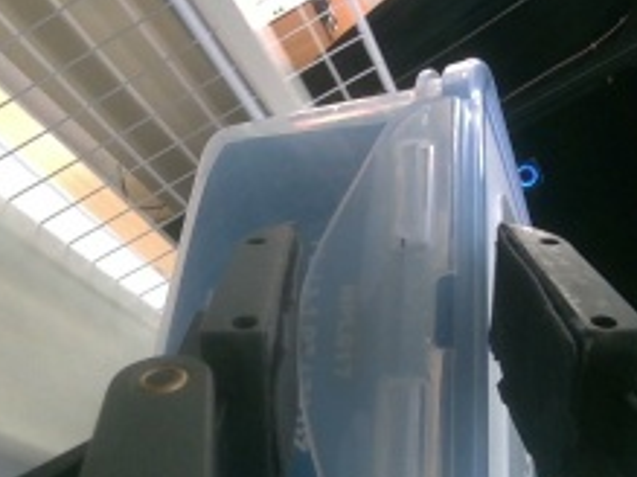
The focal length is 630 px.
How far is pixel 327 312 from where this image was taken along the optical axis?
117 millimetres

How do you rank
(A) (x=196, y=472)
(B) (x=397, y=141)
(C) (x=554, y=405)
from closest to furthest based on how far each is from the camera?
(A) (x=196, y=472), (C) (x=554, y=405), (B) (x=397, y=141)

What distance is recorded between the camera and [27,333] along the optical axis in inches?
13.01

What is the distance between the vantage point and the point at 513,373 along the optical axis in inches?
3.68

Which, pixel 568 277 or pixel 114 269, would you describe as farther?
pixel 114 269

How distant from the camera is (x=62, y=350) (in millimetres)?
350

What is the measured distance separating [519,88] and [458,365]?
1630 millimetres

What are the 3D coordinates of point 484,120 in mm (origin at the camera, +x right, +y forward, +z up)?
(36, 134, 25)

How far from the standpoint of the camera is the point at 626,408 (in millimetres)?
73

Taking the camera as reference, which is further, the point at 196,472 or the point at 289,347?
the point at 289,347

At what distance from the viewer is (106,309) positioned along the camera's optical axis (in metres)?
0.412

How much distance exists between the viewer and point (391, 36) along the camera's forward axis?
7.080ft

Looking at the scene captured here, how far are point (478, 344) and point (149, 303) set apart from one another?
16.10 inches

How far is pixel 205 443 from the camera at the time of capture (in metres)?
0.061

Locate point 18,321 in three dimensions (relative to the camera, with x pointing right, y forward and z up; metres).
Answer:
(-0.154, 0.328, -0.043)

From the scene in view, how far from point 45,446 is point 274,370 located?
0.263 m

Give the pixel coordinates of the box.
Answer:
(362, 181)
